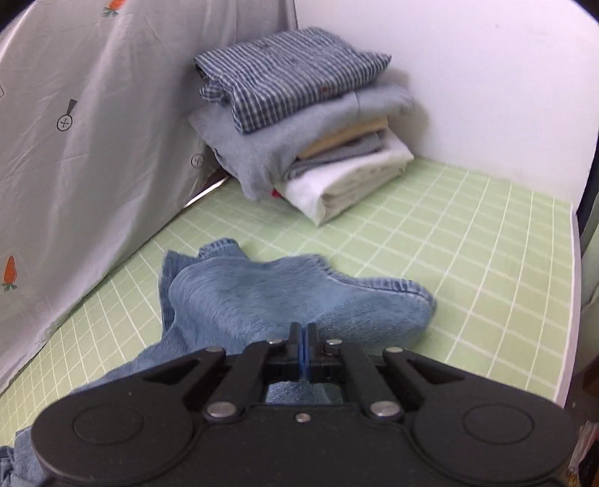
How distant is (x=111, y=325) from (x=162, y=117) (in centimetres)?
35.4

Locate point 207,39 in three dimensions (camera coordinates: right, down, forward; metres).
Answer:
(-0.180, -0.405, 0.372)

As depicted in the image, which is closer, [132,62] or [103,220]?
[132,62]

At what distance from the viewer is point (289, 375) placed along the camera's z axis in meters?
0.092

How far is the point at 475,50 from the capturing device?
0.288 metres

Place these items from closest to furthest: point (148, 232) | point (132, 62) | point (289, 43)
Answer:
point (132, 62) → point (289, 43) → point (148, 232)

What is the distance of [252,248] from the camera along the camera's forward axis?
0.397m

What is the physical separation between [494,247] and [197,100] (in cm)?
55.0

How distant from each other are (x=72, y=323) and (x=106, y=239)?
6.64 inches

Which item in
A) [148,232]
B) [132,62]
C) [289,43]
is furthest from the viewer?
[148,232]

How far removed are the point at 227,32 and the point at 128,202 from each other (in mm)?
376

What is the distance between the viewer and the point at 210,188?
0.563 meters

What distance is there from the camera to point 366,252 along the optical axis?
35.0 cm

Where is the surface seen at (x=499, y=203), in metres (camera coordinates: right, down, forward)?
(0.317, -0.091, 0.370)

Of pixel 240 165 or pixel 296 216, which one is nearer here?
pixel 240 165

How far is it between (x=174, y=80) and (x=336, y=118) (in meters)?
0.298

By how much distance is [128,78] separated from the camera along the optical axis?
0.309m

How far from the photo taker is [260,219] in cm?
44.6

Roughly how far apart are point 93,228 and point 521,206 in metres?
0.729

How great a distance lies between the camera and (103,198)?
377 mm

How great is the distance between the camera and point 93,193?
0.357 m

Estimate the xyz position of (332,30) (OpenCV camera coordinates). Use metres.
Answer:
(0.055, -0.464, 0.425)

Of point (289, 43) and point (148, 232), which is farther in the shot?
point (148, 232)
